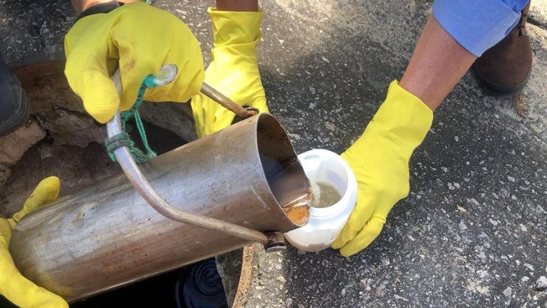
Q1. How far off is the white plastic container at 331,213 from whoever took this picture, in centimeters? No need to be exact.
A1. Around 94 centimetres.

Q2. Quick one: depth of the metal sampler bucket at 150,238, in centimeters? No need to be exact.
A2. Around 83 centimetres.

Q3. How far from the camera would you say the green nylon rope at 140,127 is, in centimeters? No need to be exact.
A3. Around 82 centimetres.

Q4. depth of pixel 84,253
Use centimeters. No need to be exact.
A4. Around 85 centimetres.

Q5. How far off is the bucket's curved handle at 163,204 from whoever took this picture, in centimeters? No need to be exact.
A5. Around 70 centimetres.

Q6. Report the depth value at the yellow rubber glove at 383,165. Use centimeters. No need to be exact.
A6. Around 103 centimetres.

